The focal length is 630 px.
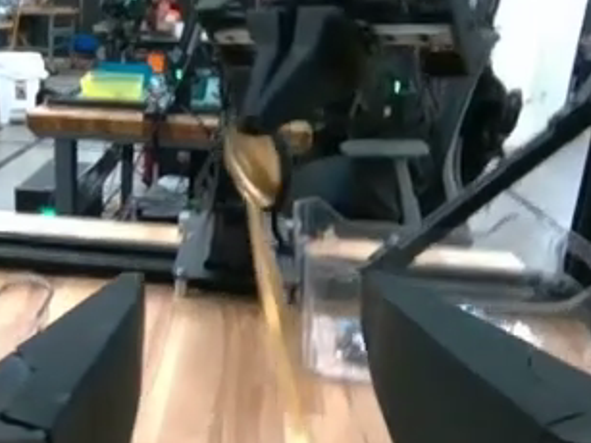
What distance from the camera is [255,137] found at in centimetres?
35.7

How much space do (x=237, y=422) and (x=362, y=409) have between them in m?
0.099

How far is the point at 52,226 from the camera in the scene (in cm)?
74.6

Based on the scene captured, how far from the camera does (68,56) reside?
492.3 centimetres

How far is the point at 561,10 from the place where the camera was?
4.907 metres

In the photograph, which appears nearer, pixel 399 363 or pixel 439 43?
pixel 399 363

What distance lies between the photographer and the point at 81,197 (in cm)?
186.0

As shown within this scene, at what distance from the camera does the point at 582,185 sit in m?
0.666

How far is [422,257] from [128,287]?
0.627 metres

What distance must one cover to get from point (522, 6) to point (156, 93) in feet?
12.966

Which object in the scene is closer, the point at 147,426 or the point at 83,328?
the point at 83,328

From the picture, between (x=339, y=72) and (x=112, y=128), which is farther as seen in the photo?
(x=112, y=128)

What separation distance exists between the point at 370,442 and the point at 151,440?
154 mm

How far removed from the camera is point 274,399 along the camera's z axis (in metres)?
0.489

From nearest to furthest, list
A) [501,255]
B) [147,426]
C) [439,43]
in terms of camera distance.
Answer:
[439,43] < [147,426] < [501,255]

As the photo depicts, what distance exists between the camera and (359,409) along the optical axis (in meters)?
0.493

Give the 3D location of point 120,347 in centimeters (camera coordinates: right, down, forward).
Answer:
(-2.3, 1.7, 8.1)

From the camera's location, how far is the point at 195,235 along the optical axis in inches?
28.95

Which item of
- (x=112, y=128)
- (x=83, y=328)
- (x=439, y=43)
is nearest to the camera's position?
(x=83, y=328)

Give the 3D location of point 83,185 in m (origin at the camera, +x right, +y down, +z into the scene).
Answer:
(-0.668, -0.111, 1.892)

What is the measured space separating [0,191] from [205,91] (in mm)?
2019

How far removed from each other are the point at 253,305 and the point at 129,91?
1392mm

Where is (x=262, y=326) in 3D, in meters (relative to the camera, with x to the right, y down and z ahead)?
(-0.033, 0.099, 0.597)
